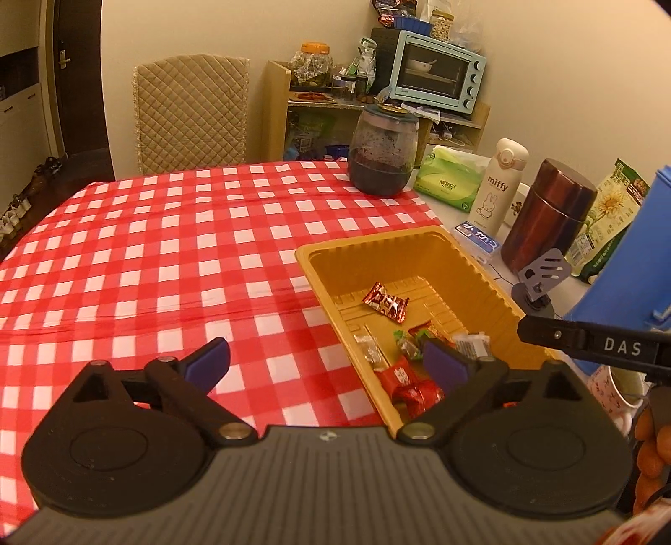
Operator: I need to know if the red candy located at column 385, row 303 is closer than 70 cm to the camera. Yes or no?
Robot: yes
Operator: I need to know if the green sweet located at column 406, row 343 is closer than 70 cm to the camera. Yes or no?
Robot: yes
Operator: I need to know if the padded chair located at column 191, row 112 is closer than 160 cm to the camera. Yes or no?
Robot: yes
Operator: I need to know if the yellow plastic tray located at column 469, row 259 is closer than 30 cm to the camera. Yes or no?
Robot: no
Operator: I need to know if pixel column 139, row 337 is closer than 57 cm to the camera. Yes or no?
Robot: yes
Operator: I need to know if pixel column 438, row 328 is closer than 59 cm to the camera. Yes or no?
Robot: yes
